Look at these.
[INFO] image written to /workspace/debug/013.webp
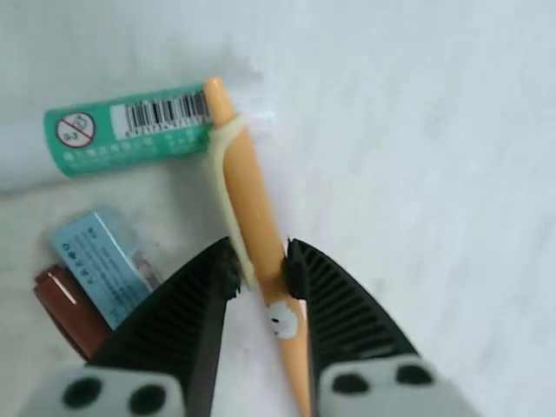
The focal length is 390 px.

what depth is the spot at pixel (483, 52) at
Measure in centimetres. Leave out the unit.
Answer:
13.7
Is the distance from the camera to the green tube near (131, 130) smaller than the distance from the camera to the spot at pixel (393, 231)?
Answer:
yes
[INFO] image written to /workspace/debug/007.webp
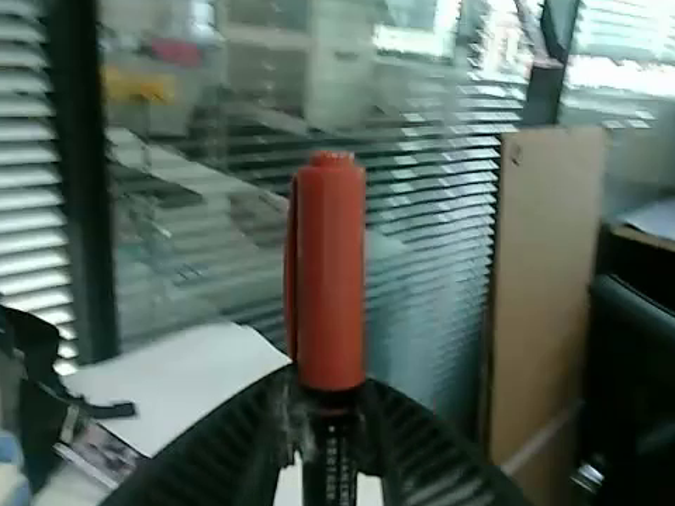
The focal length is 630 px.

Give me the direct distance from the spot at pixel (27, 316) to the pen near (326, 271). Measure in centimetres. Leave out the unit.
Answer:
50.0
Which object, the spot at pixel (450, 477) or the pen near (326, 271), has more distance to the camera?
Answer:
pen near (326, 271)
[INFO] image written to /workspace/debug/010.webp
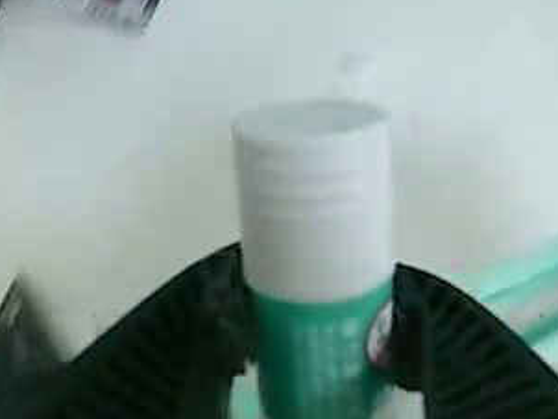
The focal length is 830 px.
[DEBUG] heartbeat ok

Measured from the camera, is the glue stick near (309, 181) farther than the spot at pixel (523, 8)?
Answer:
no
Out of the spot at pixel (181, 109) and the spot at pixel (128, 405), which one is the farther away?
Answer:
spot at pixel (181, 109)
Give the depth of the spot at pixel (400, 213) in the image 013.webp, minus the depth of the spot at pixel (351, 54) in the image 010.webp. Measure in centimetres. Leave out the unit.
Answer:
-34.0
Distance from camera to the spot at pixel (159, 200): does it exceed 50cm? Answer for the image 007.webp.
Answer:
yes
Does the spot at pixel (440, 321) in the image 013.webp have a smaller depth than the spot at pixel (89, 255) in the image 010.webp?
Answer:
yes
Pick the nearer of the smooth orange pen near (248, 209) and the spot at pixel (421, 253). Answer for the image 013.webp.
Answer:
smooth orange pen near (248, 209)
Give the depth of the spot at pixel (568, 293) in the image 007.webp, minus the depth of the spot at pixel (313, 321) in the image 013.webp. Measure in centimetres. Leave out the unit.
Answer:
123.0
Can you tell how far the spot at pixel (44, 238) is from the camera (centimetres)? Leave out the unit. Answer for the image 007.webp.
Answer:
67.2
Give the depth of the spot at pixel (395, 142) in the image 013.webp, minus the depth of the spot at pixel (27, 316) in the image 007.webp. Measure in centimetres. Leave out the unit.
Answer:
-40.4
